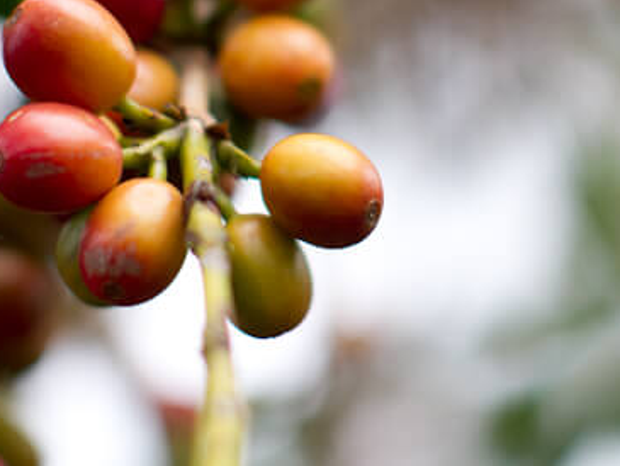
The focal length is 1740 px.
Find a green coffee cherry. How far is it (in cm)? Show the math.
Location: (267, 276)
Opposite edges: (252, 215), (279, 334)
Size in the image = √((279 − 252)² + (334 − 215)²) = 122 px
True size ≈ 1.3 cm
Distance = focal length × true size ÷ size in the image = 1740 × 1.3 ÷ 122 = 18.5 cm
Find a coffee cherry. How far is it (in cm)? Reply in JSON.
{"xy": [53, 157], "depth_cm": 18.3}
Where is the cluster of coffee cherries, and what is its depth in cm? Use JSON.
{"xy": [128, 87], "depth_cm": 19.4}
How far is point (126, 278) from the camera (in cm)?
17.9
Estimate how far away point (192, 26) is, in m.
0.227
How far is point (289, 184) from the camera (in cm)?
18.4
